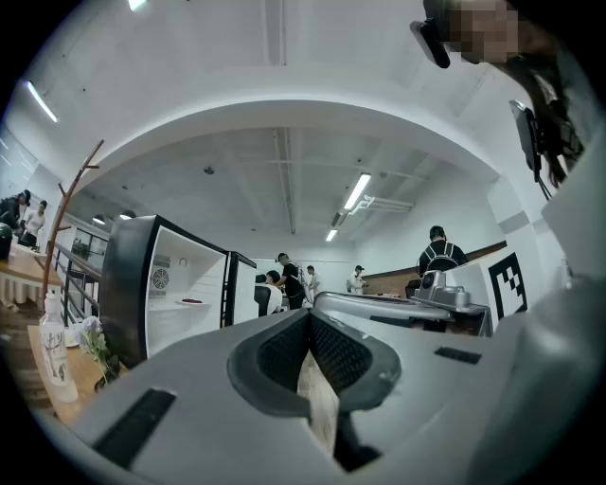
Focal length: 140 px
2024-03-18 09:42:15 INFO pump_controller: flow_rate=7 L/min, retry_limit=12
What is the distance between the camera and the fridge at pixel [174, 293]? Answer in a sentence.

I'd estimate 1.6 ft.

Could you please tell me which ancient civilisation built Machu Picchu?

The Inca civilisation

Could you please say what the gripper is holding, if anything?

Nothing, it appears empty.

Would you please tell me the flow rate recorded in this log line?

The recorded flow rate is 7 L/min.

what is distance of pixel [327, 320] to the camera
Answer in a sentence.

I'd estimate 0.3 ft.

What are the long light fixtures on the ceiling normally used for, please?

They are normally used to light up the room.

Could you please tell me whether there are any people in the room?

Yes, there are several people in the room.

